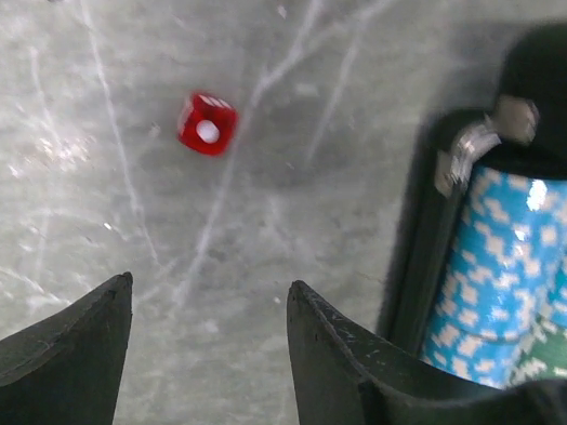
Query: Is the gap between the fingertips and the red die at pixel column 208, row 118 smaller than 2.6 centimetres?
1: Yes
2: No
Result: 2
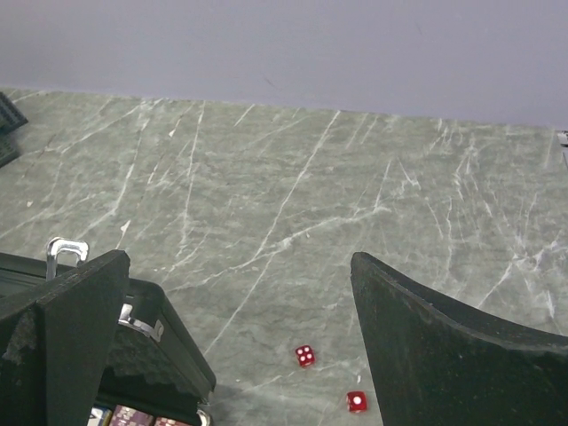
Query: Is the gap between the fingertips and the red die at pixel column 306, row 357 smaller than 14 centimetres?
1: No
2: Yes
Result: 1
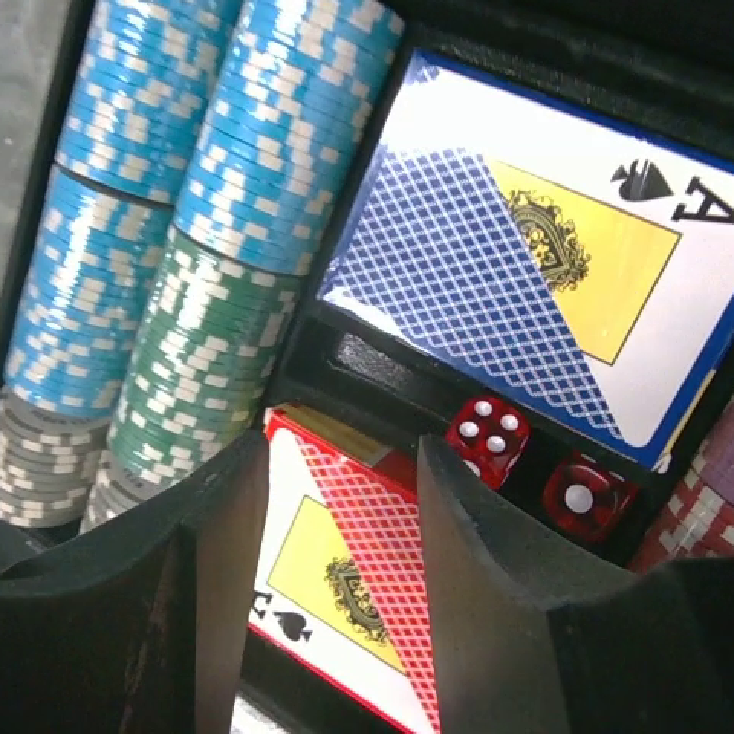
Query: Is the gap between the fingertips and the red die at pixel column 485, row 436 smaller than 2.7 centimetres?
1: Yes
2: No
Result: 2
